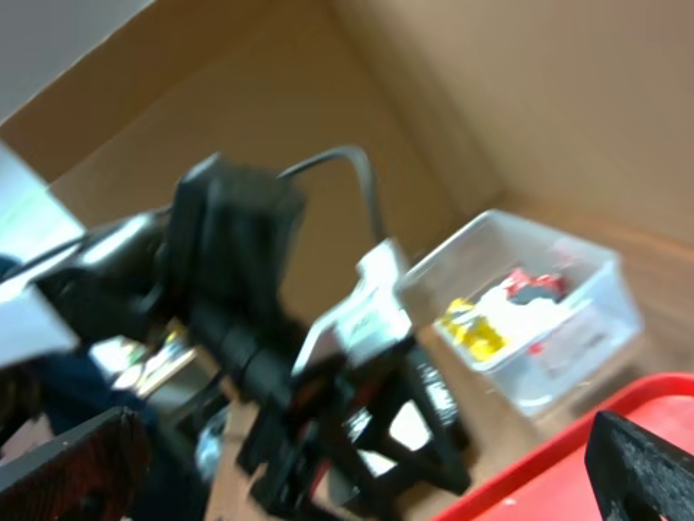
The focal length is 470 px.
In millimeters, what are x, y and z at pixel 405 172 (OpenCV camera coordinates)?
(126, -187, 1000)

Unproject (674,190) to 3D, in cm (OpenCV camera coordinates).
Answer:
(35.1, -7.5, 48.7)

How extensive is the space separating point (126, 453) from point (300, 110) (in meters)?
0.929

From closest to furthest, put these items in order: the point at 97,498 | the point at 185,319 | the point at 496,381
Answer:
1. the point at 97,498
2. the point at 185,319
3. the point at 496,381

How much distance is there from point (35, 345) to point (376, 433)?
0.230 m

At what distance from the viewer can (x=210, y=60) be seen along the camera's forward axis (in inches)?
36.05

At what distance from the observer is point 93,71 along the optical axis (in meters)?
0.906

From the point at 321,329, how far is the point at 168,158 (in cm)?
82.9

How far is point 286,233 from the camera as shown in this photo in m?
0.261

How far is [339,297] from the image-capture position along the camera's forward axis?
1.037 m

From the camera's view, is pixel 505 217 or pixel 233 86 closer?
pixel 505 217

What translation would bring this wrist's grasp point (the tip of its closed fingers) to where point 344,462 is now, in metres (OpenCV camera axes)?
(-0.004, 0.057, 0.118)

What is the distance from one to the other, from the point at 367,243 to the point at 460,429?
54.6 cm

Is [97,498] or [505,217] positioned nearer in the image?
[97,498]

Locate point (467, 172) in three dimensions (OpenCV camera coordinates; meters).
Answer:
(0.260, -0.187, 0.996)

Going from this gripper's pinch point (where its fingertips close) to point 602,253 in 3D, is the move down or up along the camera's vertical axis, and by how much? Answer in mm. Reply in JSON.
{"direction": "up", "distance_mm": 41}

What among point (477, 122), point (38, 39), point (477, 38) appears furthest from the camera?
point (38, 39)

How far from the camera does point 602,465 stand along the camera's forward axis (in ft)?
0.289

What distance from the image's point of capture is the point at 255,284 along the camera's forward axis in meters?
0.267

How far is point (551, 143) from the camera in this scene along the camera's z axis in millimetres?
674

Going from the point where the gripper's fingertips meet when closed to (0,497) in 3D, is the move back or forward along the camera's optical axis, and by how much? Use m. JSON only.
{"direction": "back", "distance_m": 0.034}

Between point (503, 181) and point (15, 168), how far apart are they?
220.4cm

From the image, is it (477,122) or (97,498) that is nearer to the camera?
(97,498)

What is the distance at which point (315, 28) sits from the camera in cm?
92.4

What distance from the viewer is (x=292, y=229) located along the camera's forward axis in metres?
0.264

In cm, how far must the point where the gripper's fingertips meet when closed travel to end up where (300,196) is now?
19.4

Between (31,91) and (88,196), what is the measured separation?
158.0cm
